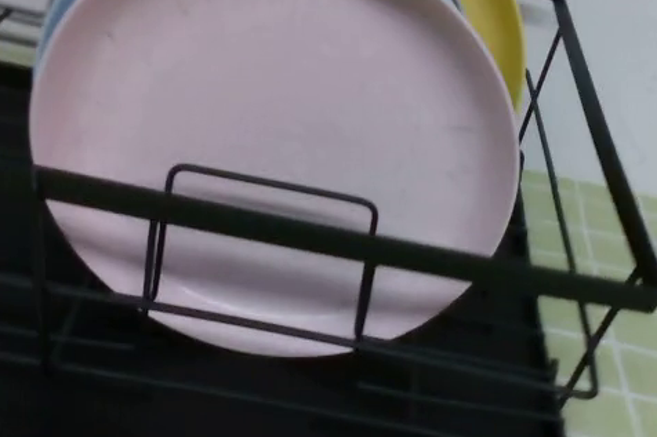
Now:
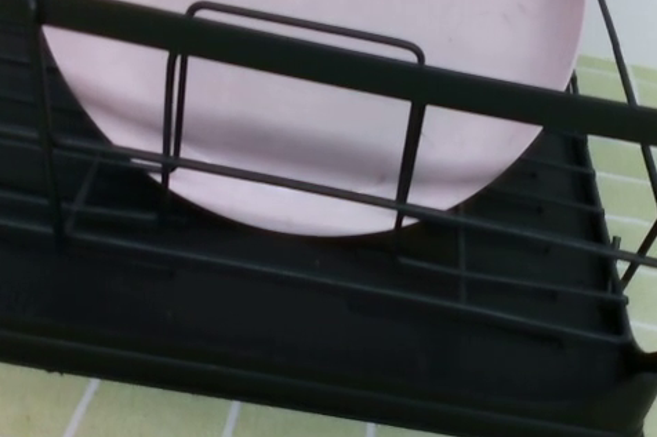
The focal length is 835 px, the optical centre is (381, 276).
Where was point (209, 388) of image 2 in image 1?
out of view
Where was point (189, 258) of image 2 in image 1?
[165, 383]
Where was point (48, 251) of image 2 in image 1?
[36, 378]
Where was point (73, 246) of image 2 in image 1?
[59, 372]
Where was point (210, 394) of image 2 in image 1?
out of view
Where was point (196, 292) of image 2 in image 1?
[171, 416]
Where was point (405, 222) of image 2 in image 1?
[364, 347]
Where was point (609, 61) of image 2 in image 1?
[558, 178]
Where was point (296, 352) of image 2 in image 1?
out of view
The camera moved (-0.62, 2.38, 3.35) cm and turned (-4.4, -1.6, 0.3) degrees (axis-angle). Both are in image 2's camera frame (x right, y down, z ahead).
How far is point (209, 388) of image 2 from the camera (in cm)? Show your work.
Same point in image 1: out of view, so can't triangulate
Depth by eye ≈ 27.6 cm
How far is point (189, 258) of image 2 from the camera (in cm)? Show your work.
Same point in image 1: (165, 383)
Lens distortion: small
With the camera's turn undone = (165, 383) rotated by (4.4, 1.6, -0.3) degrees = (191, 319)
Parallax in y = 319 - 258 = 61 px
Pixels from centre = 319 - 276 = 43 px
Depth = (focal length × move down - pixels from centre × move ahead) / parallax = (835 × 2.38 - 43 × 3.35) / 61 = (1987.3 - 144.05) / 61 = 1843.25 / 61 = 30.2 cm
